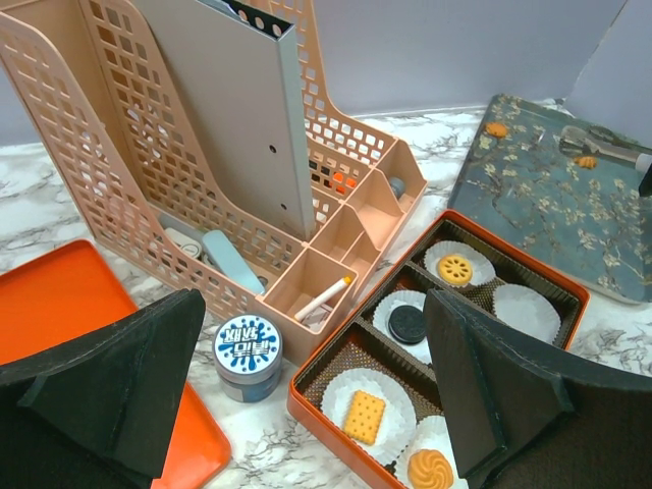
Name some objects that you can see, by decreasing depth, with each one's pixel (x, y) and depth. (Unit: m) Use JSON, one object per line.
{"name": "round yellow cookie", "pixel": [496, 129], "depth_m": 0.760}
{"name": "dark green tray", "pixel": [594, 226], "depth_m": 0.622}
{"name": "round yellow cookie", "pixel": [455, 270], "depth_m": 0.519}
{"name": "white paper liner", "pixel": [484, 271], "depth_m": 0.516}
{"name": "white paper liner", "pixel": [523, 309], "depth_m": 0.500}
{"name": "white paper liner", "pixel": [381, 315], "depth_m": 0.460}
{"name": "black sandwich cookie", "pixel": [405, 323], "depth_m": 0.459}
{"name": "orange tray", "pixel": [61, 295], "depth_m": 0.442}
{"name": "brown divided tray", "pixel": [356, 343], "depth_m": 0.440}
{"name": "white marker", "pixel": [341, 284], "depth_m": 0.412}
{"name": "orange tray", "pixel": [405, 370], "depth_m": 0.411}
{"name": "white paper liner", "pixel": [397, 425], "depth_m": 0.393}
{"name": "beige plastic desk organizer", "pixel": [92, 76], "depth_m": 0.393}
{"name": "white paper liner", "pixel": [431, 433], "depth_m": 0.391}
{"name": "square yellow cracker", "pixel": [363, 421], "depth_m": 0.388}
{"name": "round blue container", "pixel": [247, 348], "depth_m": 0.365}
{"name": "gray binder", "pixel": [233, 66], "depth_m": 0.293}

